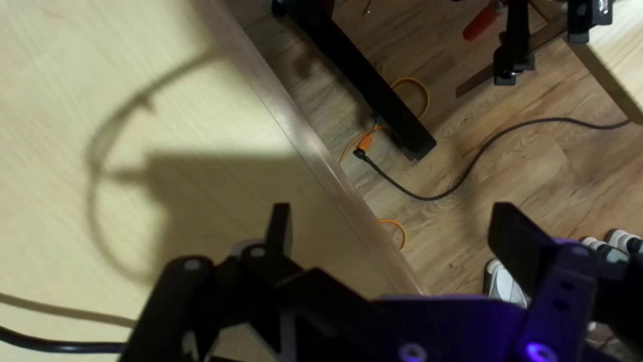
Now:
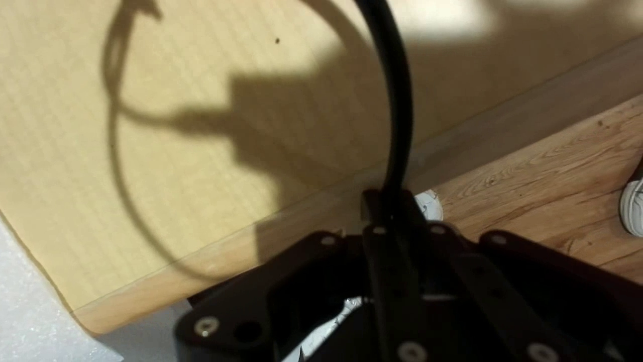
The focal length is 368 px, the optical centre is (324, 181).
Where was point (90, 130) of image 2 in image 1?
out of view
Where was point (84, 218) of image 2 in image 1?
out of view
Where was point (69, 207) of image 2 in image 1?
out of view
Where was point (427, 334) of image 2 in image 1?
on the gripper
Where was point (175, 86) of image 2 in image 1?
out of view
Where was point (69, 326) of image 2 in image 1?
out of view
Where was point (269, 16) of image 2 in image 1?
out of view
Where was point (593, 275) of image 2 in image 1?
on the gripper
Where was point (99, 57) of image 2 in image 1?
out of view
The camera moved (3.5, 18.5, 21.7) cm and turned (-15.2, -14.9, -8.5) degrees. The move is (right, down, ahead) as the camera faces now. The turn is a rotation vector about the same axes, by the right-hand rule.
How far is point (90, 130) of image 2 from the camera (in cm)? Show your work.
In image 1: out of view, so can't triangulate
Depth by eye ≈ 18.9 cm
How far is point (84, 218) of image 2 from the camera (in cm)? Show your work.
In image 1: out of view, so can't triangulate
Depth by eye ≈ 20.2 cm
